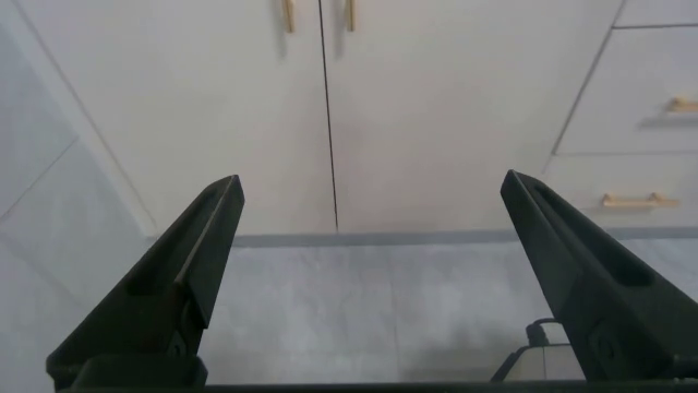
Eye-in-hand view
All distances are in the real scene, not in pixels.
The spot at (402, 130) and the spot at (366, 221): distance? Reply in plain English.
Best guess: 9.7 inches.
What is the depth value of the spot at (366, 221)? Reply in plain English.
30.8 inches from the camera.
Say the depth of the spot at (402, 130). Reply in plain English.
Estimated at 24.0 inches.
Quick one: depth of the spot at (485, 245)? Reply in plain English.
I'd say 35.8 inches.
